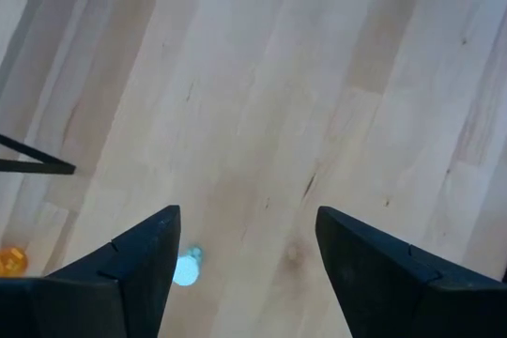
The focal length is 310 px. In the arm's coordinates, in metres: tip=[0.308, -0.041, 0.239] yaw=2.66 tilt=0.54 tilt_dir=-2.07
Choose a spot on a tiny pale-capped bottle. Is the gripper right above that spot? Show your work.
Tiny pale-capped bottle: pixel (187, 268)
Where the gripper would land: (226, 229)
Gap right in the image ≈ -0.038 m
Gap up in the image ≈ -0.037 m
Image right, in the arm's axes = (cos(yaw), sin(yaw)) = (cos(2.66), sin(2.66)) = (-0.886, 0.463)
Image up, in the arm's axes = (-sin(yaw), cos(yaw)) = (-0.463, -0.886)
Move = gap right * image right + gap up * image up = -0.038 * (-0.886, 0.463) + (-0.037) * (-0.463, -0.886) = (0.051, 0.015) m
Goal = tip + move = (0.308, -0.041) + (0.051, 0.015) = (0.359, -0.026) m
Distance to move = sqrt(0.051^2 + 0.015^2) = 0.053 m
Lined up (within 0.02 m)? 0.053 >= 0.02, so no
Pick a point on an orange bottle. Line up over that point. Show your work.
Orange bottle: pixel (3, 260)
Where the gripper would land: (226, 229)
Gap right in the image ≈ -0.248 m
Gap up in the image ≈ -0.035 m
Image right, in the arm's axes = (cos(yaw), sin(yaw)) = (cos(2.66), sin(2.66)) = (-0.886, 0.463)
Image up, in the arm's axes = (-sin(yaw), cos(yaw)) = (-0.463, -0.886)
Move = gap right * image right + gap up * image up = -0.248 * (-0.886, 0.463) + (-0.035) * (-0.463, -0.886) = (0.236, -0.084) m
Goal = tip + move = (0.308, -0.041) + (0.236, -0.084) = (0.544, -0.125) m
Distance to move = sqrt(0.236^2 + (-0.084)^2) = 0.251 m
Lined up before the move (within 0.02 m)? 0.251 >= 0.02, so no
